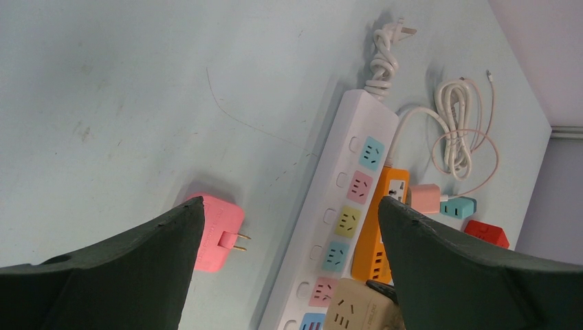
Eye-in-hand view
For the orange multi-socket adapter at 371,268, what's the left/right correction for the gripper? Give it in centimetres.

10.1 centimeters right, approximately.

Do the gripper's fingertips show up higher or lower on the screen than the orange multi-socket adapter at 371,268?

In the image, the gripper's fingertips appear higher than the orange multi-socket adapter at 371,268.

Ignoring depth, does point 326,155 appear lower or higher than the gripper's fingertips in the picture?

Point 326,155 is higher in the picture.

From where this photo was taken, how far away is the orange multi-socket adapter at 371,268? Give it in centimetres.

Close to 37.8 centimeters.

